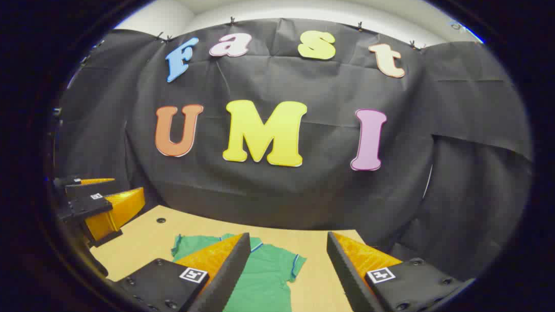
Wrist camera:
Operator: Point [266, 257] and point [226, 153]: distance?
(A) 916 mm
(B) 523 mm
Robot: B
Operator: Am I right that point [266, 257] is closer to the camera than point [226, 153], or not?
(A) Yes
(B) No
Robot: A
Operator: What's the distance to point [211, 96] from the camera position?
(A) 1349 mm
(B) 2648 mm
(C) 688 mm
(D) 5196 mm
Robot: C
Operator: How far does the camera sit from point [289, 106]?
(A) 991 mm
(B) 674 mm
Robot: B
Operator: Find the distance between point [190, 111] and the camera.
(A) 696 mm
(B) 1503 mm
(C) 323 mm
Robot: A
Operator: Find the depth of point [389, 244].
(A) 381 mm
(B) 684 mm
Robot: B
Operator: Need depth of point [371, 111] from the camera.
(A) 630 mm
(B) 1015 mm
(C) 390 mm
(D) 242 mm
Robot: A
